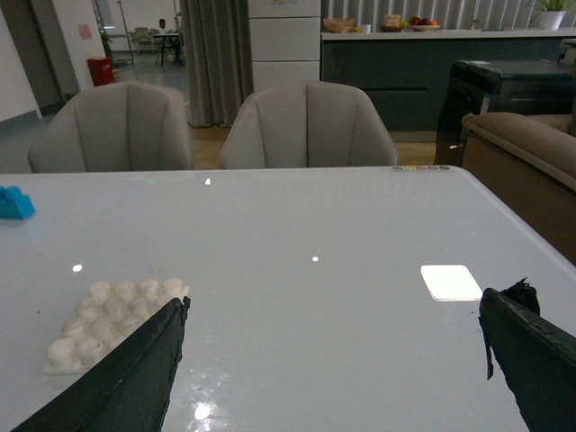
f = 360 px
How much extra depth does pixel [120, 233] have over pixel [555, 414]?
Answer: 21.8in, approximately.
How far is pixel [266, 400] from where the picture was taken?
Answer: It's roughly 13.9in from the lens.
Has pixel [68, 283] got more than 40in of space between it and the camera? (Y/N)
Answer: N
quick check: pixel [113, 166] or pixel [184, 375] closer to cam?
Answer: That's pixel [184, 375].
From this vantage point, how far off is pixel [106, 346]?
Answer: Approximately 14.8in.
